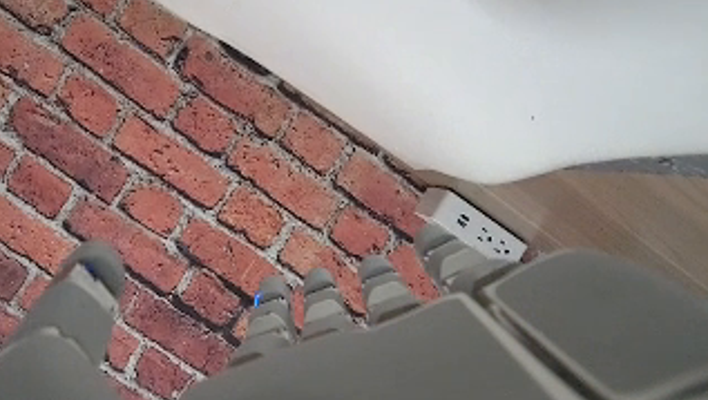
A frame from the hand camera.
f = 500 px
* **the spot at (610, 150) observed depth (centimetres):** 34
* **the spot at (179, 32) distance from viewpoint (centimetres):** 69
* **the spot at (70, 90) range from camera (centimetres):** 65
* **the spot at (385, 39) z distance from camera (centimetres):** 38
